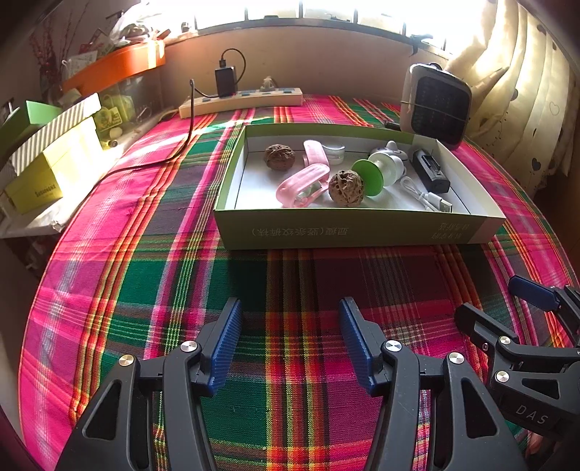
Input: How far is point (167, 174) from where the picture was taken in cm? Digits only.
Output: 22.0
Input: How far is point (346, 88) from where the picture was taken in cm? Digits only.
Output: 46.6
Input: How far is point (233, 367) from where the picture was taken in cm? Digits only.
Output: 10.3
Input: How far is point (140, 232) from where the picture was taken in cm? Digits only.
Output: 16.4
